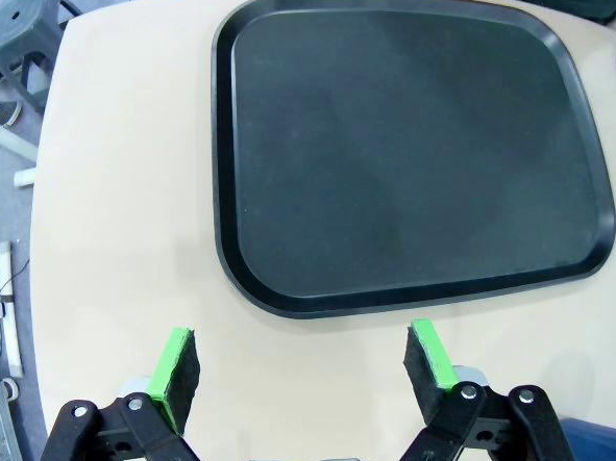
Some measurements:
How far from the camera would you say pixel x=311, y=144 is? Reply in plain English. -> Pixel x=311, y=144 sits 27 centimeters from the camera.
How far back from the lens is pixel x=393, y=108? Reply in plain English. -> Looking through the camera, pixel x=393, y=108 is about 28 centimeters away.
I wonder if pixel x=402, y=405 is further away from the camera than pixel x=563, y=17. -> no
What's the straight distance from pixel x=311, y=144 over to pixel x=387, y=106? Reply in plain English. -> The vector from pixel x=311, y=144 to pixel x=387, y=106 has a length of 7 centimeters.
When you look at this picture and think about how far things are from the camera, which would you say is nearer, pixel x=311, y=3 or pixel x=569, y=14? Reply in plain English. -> Of pixel x=311, y=3 and pixel x=569, y=14, the lower depth value goes to pixel x=311, y=3.
